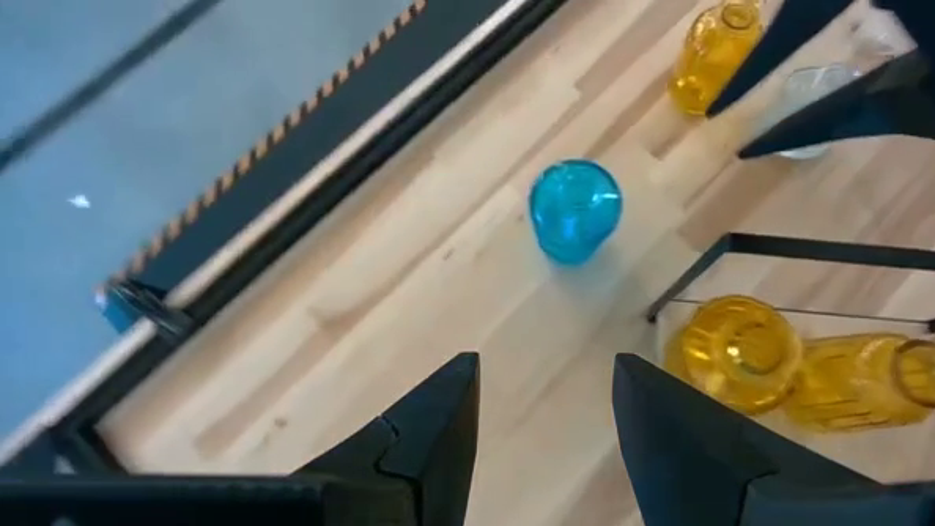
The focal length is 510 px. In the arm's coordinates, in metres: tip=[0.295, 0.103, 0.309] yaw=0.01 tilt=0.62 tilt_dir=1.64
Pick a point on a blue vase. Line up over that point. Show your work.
Blue vase: pixel (575, 199)
Going straight down, the gripper lands at: (538, 414)
Error right in the picture ≈ 0.028 m
Error up in the picture ≈ 0.149 m
Picture right, in the arm's axes = (cos(yaw), sin(yaw)) = (cos(0.01), sin(0.01)) = (1.000, 0.010)
Picture up, in the arm's axes = (-sin(yaw), cos(yaw)) = (-0.010, 1.000)
Move = error right × picture right + error up × picture up = 0.028 × (1.000, 0.010) + 0.149 × (-0.010, 1.000) = (0.027, 0.149) m
Target = tip + move = (0.295, 0.103) + (0.027, 0.149) = (0.322, 0.252) m
Length of the move = √(0.027² + 0.149²) = 0.151 m
Lined up before the move (within 0.02 m)? 0.151 ≥ 0.02, so no
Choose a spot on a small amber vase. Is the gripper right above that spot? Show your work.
Small amber vase: pixel (732, 353)
Going straight down, the gripper lands at: (538, 414)
Error right in the picture ≈ 0.112 m
Error up in the picture ≈ 0.030 m
Picture right, in the arm's axes = (cos(yaw), sin(yaw)) = (cos(0.01), sin(0.01)) = (1.000, 0.010)
Picture up, in the arm's axes = (-sin(yaw), cos(yaw)) = (-0.010, 1.000)
Move = error right × picture right + error up × picture up = 0.112 × (1.000, 0.010) + 0.030 × (-0.010, 1.000) = (0.112, 0.031) m
Target = tip + move = (0.295, 0.103) + (0.112, 0.031) = (0.407, 0.134) m
Length of the move = √(0.112² + 0.031²) = 0.116 m
Lined up (within 0.02 m)? 0.116 ≥ 0.02, so no
